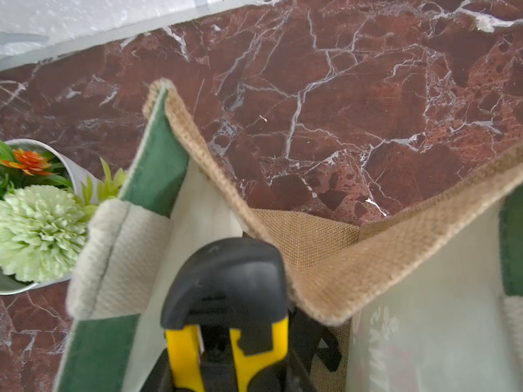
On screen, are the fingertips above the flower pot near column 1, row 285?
no
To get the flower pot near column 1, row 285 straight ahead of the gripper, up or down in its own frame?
down
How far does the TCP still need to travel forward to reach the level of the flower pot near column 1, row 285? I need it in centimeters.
11.5 cm
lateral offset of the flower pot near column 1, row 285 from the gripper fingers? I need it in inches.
left 8.3 in
